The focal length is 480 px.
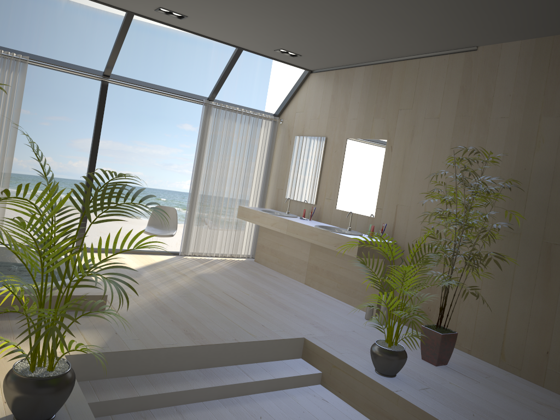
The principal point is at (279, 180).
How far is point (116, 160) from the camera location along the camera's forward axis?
15.8 metres

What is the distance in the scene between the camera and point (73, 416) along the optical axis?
228 centimetres

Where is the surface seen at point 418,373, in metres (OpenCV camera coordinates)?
(1.02, 1.41, 3.55)

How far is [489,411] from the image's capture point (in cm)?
308

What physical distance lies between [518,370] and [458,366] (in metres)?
0.47

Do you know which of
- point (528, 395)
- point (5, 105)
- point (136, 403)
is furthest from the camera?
point (5, 105)

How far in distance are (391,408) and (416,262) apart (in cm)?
99

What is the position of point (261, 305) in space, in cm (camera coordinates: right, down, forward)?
(-18, 121, 470)

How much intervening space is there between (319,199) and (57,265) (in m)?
4.28

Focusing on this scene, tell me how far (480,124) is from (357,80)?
5.97 ft

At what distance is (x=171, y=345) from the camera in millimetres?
3335

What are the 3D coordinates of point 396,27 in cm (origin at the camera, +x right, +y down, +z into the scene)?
(105, -138, 434)

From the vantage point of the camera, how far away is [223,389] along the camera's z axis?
324 cm

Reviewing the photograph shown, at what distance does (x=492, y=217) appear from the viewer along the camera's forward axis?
3815 mm

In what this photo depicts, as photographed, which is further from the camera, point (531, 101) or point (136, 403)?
point (531, 101)

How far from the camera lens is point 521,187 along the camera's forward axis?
401 cm

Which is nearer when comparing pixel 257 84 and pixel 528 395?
pixel 528 395

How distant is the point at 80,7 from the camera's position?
588 inches

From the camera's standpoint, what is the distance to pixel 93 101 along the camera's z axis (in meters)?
15.3

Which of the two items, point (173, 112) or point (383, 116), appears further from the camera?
point (173, 112)

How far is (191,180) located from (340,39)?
2684 millimetres

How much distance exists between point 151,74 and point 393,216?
12784mm

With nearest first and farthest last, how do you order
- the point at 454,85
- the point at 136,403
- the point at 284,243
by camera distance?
1. the point at 136,403
2. the point at 454,85
3. the point at 284,243
